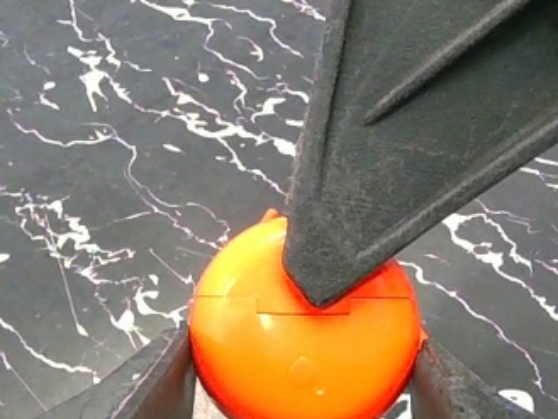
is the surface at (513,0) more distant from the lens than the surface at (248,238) nope
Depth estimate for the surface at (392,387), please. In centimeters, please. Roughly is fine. around 13 centimetres
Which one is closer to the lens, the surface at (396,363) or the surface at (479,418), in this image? the surface at (479,418)
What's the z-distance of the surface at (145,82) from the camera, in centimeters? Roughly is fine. around 40 centimetres
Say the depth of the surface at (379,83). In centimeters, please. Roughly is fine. around 13 centimetres
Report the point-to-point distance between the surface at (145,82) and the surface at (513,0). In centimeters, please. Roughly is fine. around 31 centimetres
